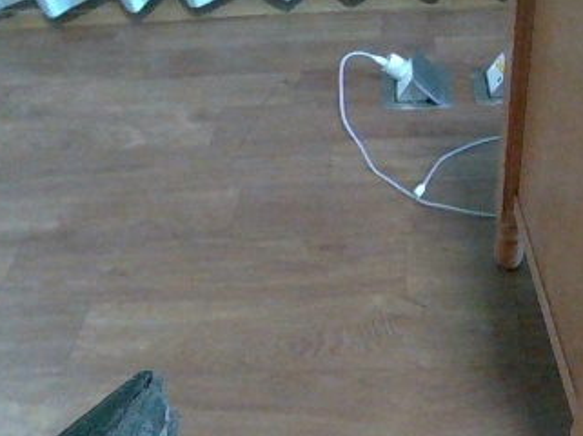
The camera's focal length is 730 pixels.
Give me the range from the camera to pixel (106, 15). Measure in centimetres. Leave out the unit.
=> 164.6
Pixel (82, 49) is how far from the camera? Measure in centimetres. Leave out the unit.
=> 154.1
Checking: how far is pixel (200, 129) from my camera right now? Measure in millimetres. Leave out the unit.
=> 1258
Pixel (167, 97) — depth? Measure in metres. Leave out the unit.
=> 1.352
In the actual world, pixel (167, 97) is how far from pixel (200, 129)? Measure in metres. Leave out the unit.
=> 0.135
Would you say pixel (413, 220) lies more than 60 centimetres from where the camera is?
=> yes
